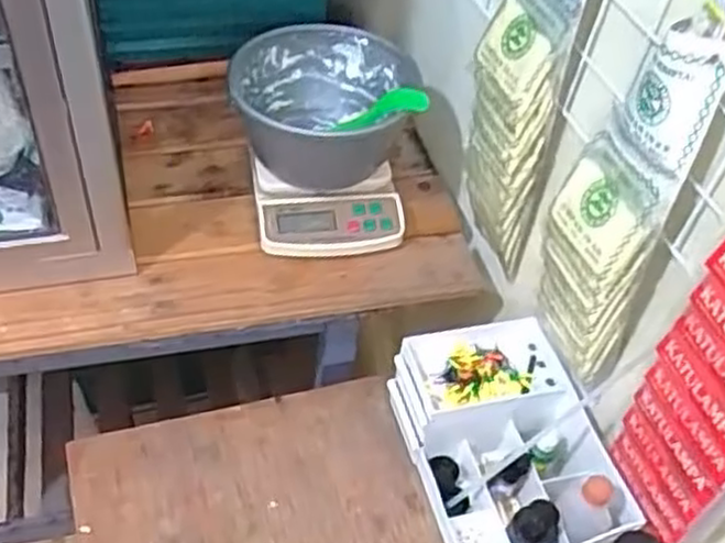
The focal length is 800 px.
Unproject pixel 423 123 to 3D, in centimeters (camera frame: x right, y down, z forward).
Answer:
(7.0, -17.4, 96.4)

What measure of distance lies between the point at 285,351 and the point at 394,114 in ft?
2.419

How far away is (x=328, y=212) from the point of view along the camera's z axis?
0.855 metres

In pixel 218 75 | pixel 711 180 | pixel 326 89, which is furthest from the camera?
pixel 218 75

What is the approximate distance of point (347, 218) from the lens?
854 mm

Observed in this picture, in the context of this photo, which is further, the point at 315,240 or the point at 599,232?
the point at 315,240

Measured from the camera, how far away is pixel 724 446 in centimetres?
54.7

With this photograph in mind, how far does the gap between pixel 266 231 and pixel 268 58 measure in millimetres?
187

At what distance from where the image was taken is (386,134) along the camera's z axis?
0.793m

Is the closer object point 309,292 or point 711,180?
point 711,180

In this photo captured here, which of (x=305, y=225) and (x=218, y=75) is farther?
(x=218, y=75)

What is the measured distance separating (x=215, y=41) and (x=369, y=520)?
66.3 cm

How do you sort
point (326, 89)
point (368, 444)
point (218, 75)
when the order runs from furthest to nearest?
point (218, 75), point (326, 89), point (368, 444)

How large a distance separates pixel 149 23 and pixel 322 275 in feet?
1.400

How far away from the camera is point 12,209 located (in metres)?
0.777

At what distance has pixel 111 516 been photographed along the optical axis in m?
0.732

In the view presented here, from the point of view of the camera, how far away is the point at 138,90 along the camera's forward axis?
3.364 feet

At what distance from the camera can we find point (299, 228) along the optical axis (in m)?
0.852

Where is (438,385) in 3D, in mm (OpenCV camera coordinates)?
(71, 109, 763)

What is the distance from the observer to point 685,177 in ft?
1.867

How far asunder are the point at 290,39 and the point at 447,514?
0.522 metres

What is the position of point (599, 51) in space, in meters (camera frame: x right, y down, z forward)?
(0.191, -0.179, 0.676)

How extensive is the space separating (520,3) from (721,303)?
315 mm
